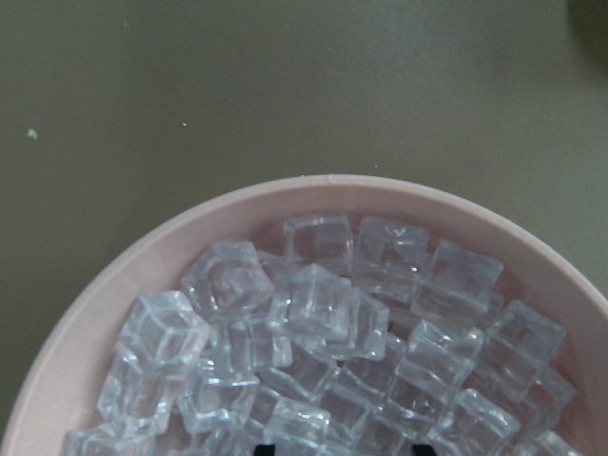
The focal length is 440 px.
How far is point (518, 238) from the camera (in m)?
0.131
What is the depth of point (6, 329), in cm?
23.2
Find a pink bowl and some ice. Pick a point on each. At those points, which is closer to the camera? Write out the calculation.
Pink bowl: pixel (55, 403), depth ≈ 14.1 cm
Ice: pixel (226, 284), depth ≈ 16.4 cm
Compare the depths: 14.1 < 16.4
Closer to the camera: pink bowl
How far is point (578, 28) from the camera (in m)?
0.240
